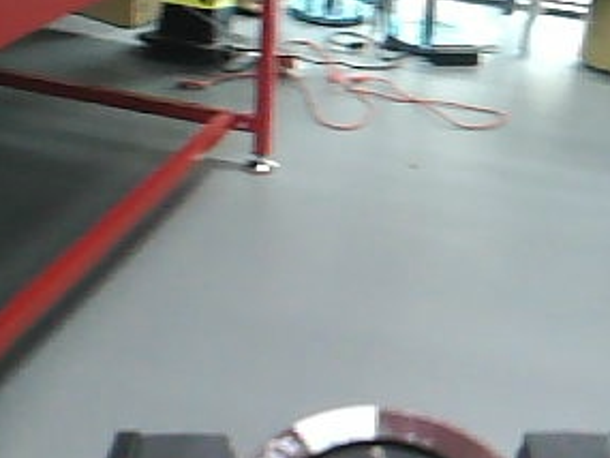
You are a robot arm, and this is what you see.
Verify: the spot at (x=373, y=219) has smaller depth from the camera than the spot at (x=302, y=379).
No

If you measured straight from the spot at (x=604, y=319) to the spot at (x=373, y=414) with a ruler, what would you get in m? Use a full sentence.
distance from the spot at (x=604, y=319) to the spot at (x=373, y=414) is roughly 2.11m

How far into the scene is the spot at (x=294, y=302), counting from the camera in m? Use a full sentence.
From the viewpoint of this photo, the spot at (x=294, y=302) is 2.14m away.

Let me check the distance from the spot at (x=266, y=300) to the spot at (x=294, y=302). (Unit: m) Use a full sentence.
As the crow flies, the spot at (x=266, y=300) to the spot at (x=294, y=302) is 0.06m.

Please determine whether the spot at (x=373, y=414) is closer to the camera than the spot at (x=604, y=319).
Yes

